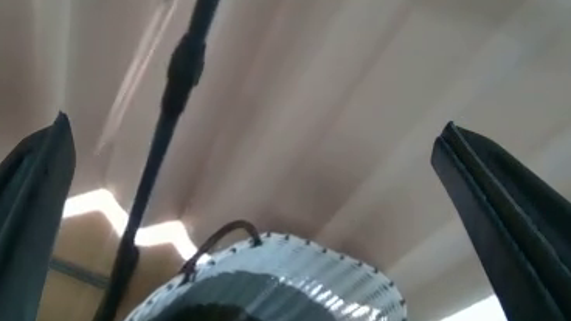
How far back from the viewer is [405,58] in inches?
30.31

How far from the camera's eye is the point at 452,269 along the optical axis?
1.148 meters

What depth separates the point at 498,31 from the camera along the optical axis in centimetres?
72.2

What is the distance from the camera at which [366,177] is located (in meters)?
0.978

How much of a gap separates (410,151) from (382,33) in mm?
247

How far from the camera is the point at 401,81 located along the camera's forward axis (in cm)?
80.2

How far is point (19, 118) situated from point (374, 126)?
737 millimetres

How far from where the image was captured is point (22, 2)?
0.801m

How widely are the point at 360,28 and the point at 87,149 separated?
2.086 feet

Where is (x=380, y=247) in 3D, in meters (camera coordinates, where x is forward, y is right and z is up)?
(1.137, 0.204, -0.190)

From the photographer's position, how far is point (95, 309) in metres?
1.075

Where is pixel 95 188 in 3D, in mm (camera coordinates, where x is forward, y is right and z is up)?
(1176, -459, -68)

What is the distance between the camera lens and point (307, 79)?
81.5 cm

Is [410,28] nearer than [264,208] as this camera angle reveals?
Yes

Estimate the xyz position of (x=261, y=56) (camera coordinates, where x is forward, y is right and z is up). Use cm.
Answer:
(79.7, -3.9, 16.3)

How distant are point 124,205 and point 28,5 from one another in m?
0.534

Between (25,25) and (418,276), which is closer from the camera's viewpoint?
(25,25)

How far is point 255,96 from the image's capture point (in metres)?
0.863

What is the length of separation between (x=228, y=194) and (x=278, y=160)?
170 mm

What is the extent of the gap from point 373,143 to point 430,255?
359mm

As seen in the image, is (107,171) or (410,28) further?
(107,171)
